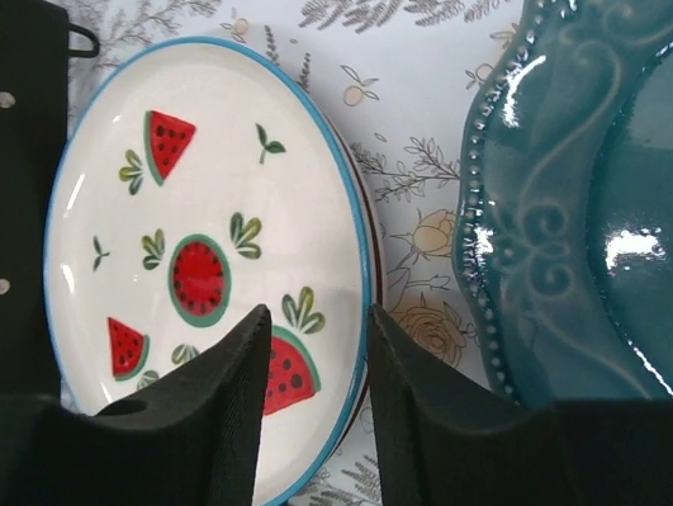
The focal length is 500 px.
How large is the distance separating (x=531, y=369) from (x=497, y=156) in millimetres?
63

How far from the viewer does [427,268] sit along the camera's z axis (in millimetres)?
183

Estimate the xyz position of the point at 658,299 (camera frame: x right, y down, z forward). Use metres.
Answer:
(0.088, 0.013, 0.137)

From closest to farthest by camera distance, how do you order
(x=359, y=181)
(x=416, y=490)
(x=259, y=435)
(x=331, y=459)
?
1. (x=416, y=490)
2. (x=259, y=435)
3. (x=359, y=181)
4. (x=331, y=459)

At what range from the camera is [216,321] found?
218 mm

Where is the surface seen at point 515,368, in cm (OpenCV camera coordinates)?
(5.2, 3.3, 14.5)

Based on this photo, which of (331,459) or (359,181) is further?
(331,459)

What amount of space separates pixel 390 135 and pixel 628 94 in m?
0.079

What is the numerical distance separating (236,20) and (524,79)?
145mm

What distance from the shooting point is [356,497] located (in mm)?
202

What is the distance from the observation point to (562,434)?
0.119 feet

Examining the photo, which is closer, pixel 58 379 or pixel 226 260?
pixel 226 260

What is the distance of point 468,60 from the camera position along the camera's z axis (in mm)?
173

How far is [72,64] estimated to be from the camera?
30.1cm

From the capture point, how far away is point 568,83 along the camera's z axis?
0.458ft

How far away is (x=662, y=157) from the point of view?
5.35 inches

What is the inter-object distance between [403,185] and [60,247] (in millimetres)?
196

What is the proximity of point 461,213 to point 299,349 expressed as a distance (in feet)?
0.269

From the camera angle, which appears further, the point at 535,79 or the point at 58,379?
the point at 58,379

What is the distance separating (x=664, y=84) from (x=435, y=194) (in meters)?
0.074

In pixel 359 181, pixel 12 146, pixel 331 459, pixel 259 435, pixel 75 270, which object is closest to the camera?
pixel 259 435

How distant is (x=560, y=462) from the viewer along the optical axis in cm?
3.7

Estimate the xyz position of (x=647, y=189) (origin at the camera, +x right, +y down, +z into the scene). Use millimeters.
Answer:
(85, -17, 138)
